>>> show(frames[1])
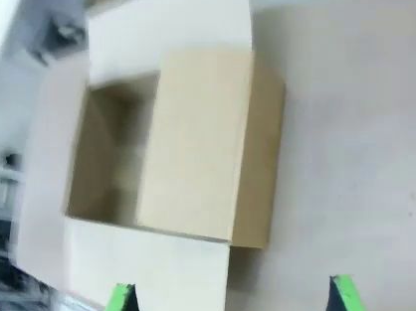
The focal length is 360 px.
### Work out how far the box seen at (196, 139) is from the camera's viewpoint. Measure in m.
0.440

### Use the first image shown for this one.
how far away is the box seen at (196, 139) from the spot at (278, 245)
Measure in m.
0.185

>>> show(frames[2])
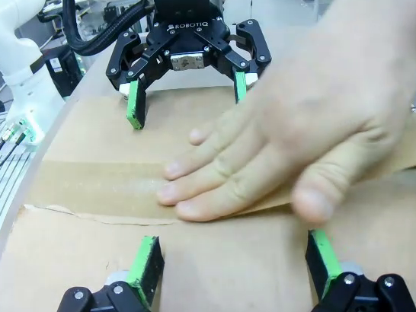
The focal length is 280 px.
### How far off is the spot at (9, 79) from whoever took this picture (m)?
0.497

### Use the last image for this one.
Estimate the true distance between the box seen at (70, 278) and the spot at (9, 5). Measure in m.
0.566

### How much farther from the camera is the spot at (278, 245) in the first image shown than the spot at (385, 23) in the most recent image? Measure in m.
0.371

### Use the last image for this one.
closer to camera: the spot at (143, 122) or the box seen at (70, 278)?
box seen at (70, 278)

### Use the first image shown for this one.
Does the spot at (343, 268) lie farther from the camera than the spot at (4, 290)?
No

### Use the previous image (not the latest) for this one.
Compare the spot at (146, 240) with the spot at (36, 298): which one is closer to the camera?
spot at (146, 240)

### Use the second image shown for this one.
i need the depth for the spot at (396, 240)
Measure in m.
0.133

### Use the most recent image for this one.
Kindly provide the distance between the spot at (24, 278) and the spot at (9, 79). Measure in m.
0.554

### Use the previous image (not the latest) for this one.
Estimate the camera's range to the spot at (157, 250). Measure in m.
0.473

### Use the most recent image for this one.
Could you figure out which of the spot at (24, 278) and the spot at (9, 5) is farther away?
spot at (9, 5)

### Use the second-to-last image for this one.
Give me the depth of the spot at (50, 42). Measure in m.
2.126

